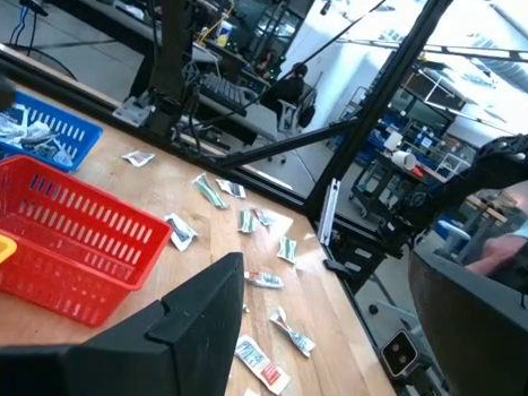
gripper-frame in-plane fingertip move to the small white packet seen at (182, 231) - left: 15 centimeters / down: 14 centimeters
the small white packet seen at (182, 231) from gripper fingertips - 39 centimeters
